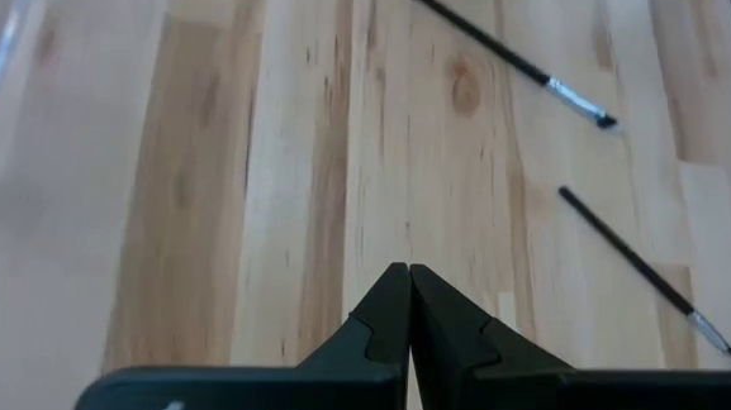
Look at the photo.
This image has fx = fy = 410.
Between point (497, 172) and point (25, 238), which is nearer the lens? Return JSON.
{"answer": "point (25, 238)"}
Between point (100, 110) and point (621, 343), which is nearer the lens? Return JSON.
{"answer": "point (100, 110)"}
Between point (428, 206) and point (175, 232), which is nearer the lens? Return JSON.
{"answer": "point (175, 232)"}
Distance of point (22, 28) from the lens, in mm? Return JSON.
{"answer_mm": 170}
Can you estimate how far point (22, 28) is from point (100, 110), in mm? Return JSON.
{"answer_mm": 45}
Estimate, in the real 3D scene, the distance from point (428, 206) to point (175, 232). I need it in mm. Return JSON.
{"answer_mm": 113}
